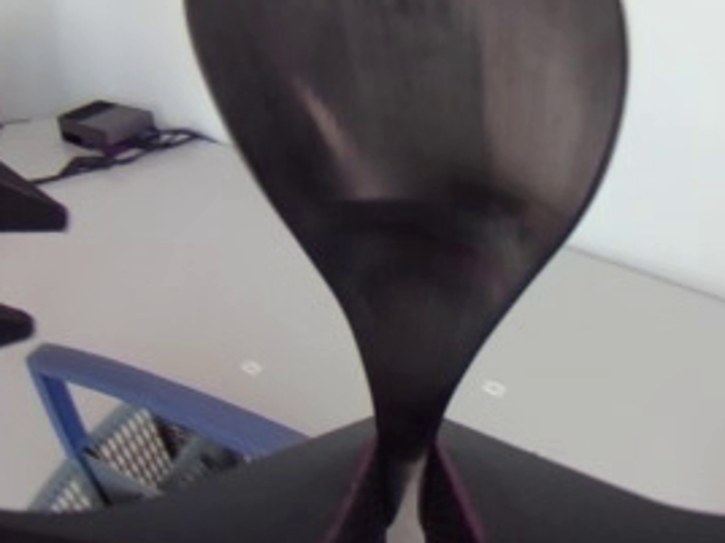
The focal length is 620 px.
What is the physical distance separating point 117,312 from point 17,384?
0.153m

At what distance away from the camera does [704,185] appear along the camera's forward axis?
598 millimetres

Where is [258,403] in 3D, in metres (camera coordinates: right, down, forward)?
(-0.098, 0.123, 0.558)

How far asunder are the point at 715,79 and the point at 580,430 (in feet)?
1.259

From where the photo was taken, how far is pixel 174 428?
426 millimetres

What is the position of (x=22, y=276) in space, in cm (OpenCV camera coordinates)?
(-48.0, 0.8, 77.5)

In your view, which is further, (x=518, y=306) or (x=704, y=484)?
(x=518, y=306)

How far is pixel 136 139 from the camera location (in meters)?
1.138

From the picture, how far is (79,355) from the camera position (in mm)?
292

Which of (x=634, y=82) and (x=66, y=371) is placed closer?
(x=66, y=371)

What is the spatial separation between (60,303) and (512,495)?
76.4 centimetres

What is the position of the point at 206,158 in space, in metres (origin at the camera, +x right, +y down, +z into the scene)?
(-0.280, -0.201, 1.064)

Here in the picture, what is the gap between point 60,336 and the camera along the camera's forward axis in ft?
2.160

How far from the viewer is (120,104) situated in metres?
1.312

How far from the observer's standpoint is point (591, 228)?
72.2 cm

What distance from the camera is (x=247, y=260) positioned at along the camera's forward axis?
2.523ft

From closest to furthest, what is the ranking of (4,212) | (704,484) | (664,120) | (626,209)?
(4,212) < (704,484) < (664,120) < (626,209)

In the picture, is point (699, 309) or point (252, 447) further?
point (699, 309)

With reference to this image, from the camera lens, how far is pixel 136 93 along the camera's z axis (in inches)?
48.86

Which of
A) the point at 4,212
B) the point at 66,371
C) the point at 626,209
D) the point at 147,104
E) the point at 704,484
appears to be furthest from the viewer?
the point at 147,104

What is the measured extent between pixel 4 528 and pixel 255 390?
0.544 meters

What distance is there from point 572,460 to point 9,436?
53.0 cm

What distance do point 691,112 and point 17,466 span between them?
0.766 m
